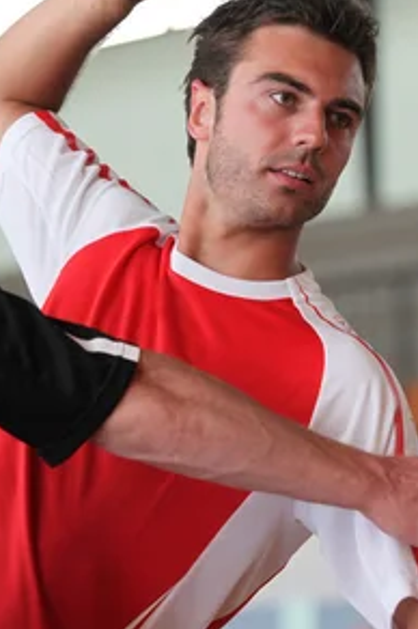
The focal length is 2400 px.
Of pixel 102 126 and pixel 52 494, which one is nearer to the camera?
pixel 52 494

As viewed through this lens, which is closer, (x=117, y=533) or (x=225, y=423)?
(x=225, y=423)

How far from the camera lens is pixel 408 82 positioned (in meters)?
13.2

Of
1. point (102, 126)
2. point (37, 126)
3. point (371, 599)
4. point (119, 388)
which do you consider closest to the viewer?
point (119, 388)

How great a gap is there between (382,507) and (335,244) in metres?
11.1

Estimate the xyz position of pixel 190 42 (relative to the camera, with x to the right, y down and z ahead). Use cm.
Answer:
(-2, -37, 322)

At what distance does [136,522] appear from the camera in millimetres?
2841

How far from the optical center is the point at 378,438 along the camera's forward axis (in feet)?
9.05

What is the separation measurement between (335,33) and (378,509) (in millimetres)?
895

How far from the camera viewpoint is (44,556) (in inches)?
111

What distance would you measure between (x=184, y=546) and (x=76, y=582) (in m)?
0.13

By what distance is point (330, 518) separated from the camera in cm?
273

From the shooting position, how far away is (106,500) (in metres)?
2.83

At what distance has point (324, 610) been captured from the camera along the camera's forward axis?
10.6m

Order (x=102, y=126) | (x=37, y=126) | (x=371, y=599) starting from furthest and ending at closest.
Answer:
(x=102, y=126) → (x=37, y=126) → (x=371, y=599)

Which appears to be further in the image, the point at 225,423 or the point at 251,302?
the point at 251,302

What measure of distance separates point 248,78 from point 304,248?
1024cm

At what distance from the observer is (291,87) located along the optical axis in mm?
2915

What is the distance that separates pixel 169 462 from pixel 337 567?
0.71 m

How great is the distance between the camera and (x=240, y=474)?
2.08m

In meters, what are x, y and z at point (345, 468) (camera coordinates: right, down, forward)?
(0.12, 0.14, 2.15)

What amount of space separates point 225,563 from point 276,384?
0.23 metres

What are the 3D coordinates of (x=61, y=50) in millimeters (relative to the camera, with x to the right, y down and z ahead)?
(-198, -354, 3206)
